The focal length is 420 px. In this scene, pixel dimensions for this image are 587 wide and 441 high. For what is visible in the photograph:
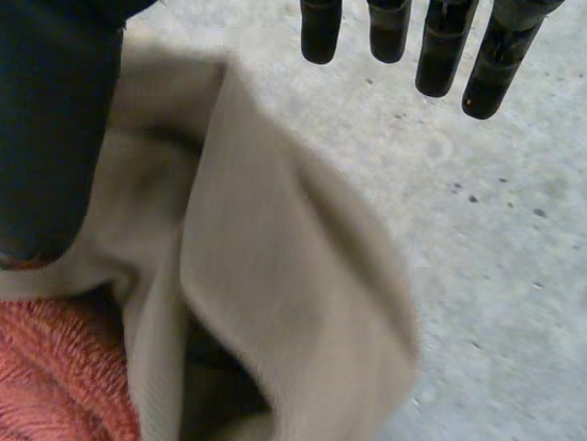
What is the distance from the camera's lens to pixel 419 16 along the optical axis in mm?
502

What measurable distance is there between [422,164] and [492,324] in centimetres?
20.2

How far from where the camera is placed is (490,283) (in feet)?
1.57

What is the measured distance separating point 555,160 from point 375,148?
0.20 meters

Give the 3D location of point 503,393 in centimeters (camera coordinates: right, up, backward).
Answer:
(24.0, -19.8, -47.5)

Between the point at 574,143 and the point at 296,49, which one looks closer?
the point at 574,143

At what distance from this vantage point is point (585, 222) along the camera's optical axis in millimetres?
452

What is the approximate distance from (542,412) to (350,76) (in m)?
0.45

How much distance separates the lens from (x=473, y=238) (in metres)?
0.48

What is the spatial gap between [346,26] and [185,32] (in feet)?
0.75

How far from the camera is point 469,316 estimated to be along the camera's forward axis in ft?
1.59

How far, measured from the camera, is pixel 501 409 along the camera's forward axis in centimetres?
47.6

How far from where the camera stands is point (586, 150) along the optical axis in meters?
0.45

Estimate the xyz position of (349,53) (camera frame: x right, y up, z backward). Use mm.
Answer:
(71, 211, -525)

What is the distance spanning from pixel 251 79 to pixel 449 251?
13.28 inches

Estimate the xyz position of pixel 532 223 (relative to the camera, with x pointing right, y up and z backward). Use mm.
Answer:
(270, -4, -467)

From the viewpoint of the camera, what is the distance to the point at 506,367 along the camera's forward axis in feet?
1.56

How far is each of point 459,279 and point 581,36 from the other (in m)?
0.30

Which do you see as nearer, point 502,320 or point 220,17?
point 502,320

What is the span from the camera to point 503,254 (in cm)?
47.5
